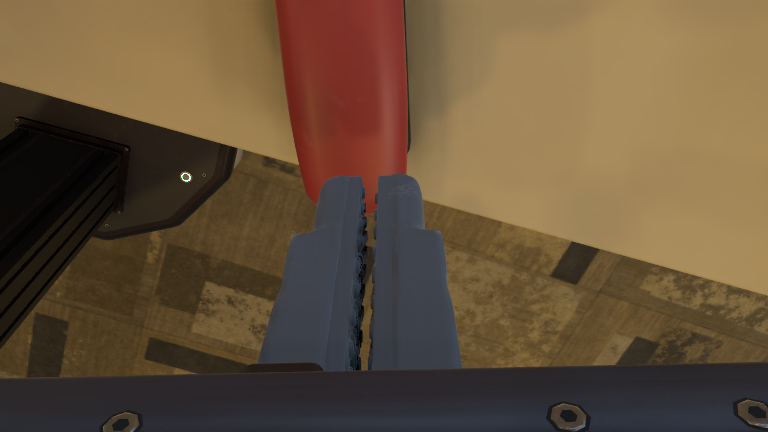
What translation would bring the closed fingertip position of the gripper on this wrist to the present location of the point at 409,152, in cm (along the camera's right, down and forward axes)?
(1.3, -2.3, 8.4)

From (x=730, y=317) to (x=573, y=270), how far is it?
1.391 ft

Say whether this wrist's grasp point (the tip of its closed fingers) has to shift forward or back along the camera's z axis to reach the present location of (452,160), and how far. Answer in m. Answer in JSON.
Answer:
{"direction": "forward", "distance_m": 0.086}

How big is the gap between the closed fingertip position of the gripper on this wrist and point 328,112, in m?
0.034

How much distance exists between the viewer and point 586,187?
25.5 cm

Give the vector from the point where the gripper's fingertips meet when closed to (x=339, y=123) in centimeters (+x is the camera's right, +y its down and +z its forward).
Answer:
(-1.0, -2.5, 1.6)

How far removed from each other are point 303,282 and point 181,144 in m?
0.970

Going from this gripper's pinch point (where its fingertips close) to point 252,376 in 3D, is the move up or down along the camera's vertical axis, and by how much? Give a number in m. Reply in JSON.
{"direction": "down", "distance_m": 0.022}

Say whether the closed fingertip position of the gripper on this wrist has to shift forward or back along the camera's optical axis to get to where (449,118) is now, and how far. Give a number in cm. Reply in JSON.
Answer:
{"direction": "forward", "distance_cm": 7.7}

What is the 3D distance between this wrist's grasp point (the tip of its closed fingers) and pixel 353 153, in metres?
0.027

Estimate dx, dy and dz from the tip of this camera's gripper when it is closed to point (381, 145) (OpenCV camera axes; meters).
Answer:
(0.002, -0.019, 0.020)

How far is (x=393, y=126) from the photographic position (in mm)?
182

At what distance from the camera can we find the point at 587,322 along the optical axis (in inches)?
59.98

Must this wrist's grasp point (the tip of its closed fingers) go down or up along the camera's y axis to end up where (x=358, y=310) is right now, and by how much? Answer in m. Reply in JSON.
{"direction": "down", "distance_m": 0.020}

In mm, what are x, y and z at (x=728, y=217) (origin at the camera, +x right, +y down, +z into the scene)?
(145, 1, 261)

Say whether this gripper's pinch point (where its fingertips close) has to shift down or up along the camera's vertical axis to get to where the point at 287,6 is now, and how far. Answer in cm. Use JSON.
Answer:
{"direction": "up", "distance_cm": 5.5}

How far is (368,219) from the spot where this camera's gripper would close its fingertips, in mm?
1224

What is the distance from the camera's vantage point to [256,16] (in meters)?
0.223

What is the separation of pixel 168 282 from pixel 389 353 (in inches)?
58.09

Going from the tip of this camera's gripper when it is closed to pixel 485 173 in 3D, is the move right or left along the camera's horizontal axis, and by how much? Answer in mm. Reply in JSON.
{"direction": "right", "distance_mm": 44}
